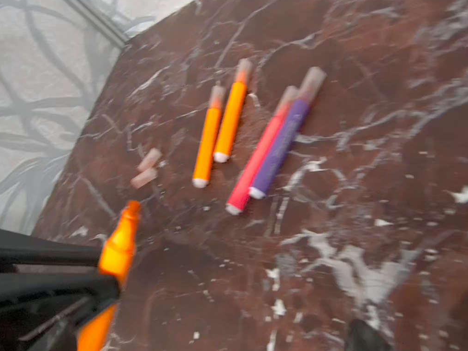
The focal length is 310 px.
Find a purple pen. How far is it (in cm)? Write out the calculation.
Pixel: (315, 77)
Opposite edges: (254, 198), (319, 69)
Size in pixels = sqrt((319 - 254)^2 + (198 - 69)^2) = 144 px
Physical size ≈ 13.5 cm
Depth = focal length * physical size / size in pixels = 310 * 13.5 / 144 = 29.1 cm
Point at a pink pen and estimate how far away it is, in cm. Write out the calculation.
Pixel: (238, 200)
Opposite edges: (231, 213), (294, 86)
Size in pixels = sqrt((294 - 231)^2 + (213 - 86)^2) = 142 px
Physical size ≈ 13.5 cm
Depth = focal length * physical size / size in pixels = 310 * 13.5 / 142 = 29.5 cm
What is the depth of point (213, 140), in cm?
36.8
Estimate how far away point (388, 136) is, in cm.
24.1
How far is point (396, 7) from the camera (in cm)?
29.2
